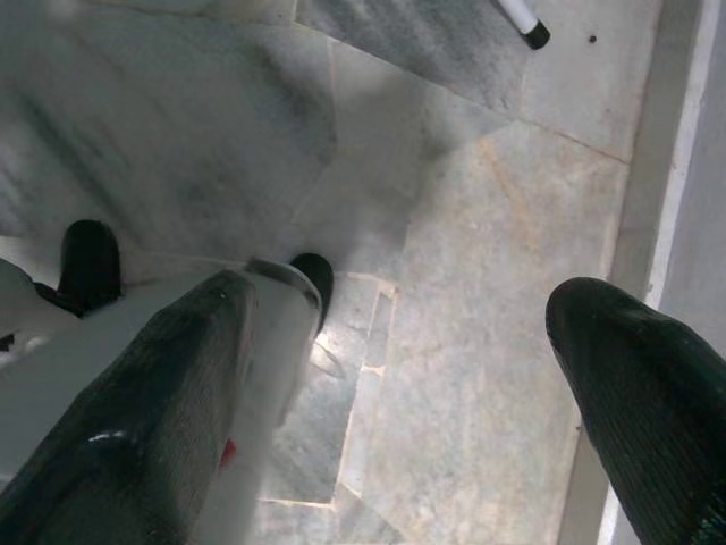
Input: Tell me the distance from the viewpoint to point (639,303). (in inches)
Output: around 3.2 in
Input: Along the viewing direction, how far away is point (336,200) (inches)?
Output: around 24.5 in
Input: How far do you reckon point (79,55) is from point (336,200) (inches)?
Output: around 15.0 in
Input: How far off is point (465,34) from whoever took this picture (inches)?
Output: around 24.3 in
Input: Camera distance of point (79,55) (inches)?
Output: around 23.5 in
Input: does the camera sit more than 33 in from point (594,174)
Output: no
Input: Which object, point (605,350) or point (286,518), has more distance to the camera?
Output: point (286,518)
